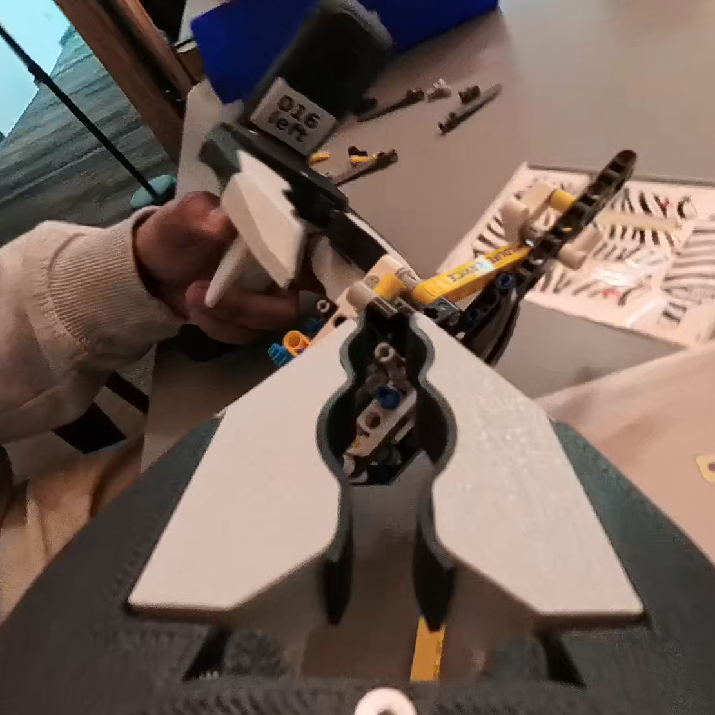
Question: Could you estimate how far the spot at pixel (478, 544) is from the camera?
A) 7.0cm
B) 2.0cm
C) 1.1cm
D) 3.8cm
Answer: A)

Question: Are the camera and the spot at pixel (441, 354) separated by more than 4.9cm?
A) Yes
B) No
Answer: A)

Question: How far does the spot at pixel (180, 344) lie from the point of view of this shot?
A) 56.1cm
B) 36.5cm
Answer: B)

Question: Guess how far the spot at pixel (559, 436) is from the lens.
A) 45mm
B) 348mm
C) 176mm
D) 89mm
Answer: D)

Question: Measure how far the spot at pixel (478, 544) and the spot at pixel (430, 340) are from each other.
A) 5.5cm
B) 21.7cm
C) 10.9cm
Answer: A)

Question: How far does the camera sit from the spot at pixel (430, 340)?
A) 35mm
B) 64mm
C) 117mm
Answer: C)

